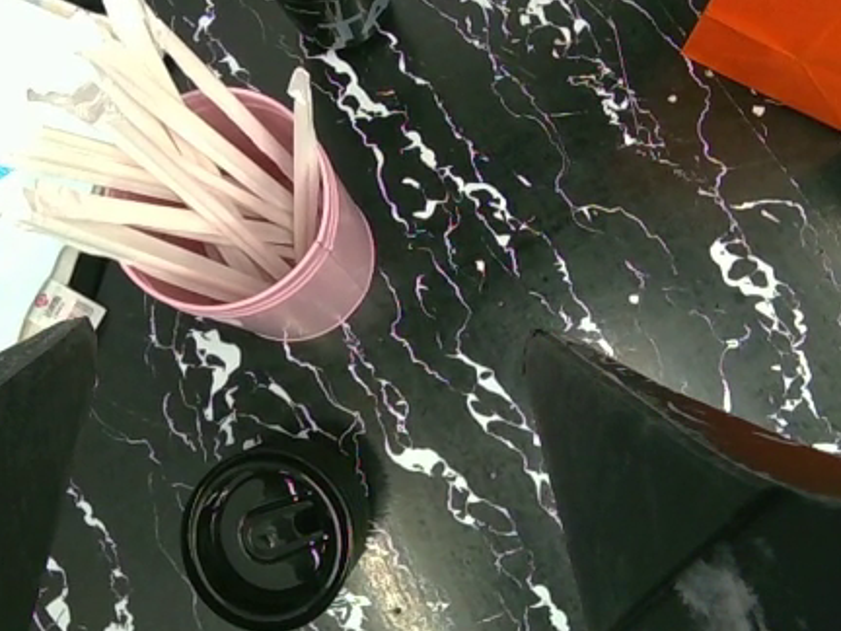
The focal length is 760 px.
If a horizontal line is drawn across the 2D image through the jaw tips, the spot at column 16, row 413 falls below it.
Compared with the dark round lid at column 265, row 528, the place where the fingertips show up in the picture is higher.
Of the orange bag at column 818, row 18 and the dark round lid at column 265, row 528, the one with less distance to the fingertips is the dark round lid.
